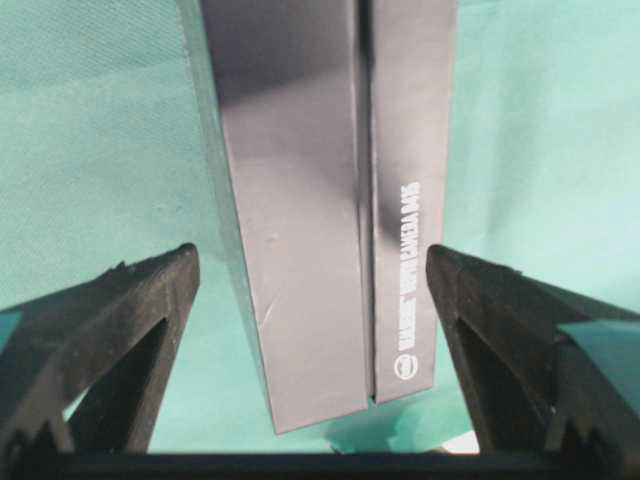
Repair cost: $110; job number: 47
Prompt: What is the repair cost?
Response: $110

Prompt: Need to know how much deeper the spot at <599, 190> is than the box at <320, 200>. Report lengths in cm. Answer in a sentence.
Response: The spot at <599, 190> sits 14.9 cm further back.

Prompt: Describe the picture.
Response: A long grey box-like object with a groove along it and white lettering lies on teal fabric between two dark gripper fingers.

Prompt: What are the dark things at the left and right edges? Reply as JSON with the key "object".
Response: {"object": "gripper fingers"}

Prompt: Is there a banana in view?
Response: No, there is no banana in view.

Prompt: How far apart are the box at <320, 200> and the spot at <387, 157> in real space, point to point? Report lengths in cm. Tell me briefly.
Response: roughly 1.9 cm

